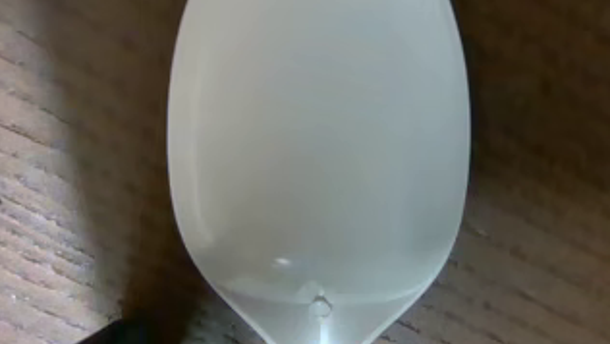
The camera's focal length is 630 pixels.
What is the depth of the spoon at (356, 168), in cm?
8.0
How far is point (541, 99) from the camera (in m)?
0.078
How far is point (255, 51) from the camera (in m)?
0.072
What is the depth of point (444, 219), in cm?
8.2
